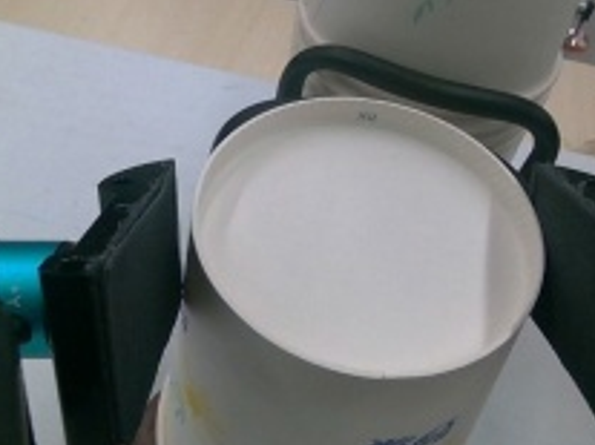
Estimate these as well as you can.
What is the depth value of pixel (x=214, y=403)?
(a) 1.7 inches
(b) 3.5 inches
(b)
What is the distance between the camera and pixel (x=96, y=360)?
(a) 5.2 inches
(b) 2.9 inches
(b)
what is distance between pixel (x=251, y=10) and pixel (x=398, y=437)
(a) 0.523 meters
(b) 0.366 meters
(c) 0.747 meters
(b)
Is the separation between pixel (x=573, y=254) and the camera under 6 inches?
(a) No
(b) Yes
(b)
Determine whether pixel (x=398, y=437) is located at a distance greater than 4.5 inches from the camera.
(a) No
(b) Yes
(a)
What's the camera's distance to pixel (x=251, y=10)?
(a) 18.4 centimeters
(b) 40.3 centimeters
(b)
